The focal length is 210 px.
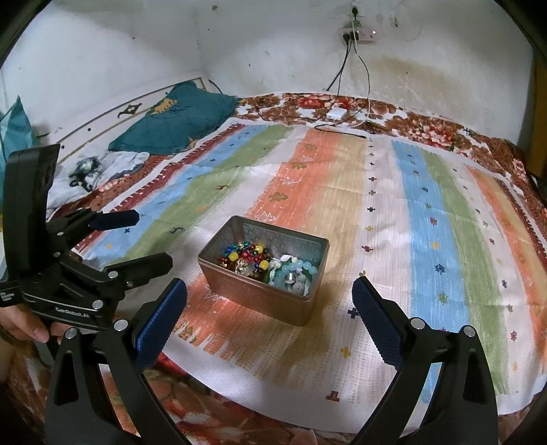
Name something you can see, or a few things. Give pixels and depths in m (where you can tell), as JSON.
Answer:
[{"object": "teal pillow", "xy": [178, 120], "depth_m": 0.725}, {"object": "pale turquoise bead bracelet", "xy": [297, 269]}, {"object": "floral sheet", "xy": [427, 130], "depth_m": 0.687}]

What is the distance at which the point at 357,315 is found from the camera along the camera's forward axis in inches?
9.07

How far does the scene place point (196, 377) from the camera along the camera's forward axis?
0.561 feet

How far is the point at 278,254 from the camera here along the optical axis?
0.31 m

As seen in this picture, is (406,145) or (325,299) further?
(406,145)

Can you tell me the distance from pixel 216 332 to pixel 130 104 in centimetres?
106.1

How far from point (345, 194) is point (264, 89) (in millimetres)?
995

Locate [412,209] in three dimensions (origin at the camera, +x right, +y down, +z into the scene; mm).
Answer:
(290, -30, 368)

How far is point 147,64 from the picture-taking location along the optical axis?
2.348 feet

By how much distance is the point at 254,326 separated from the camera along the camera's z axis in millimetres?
233

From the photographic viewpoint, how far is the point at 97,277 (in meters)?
0.09

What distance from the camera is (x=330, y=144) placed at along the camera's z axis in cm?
62.7

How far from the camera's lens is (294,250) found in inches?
11.41

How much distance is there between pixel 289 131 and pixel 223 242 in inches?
23.22

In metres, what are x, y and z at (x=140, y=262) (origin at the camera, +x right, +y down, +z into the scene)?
(-0.091, 0.026, 0.122)

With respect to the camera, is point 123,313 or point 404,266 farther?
point 404,266

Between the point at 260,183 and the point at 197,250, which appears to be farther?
the point at 260,183

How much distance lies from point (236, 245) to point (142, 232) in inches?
8.92
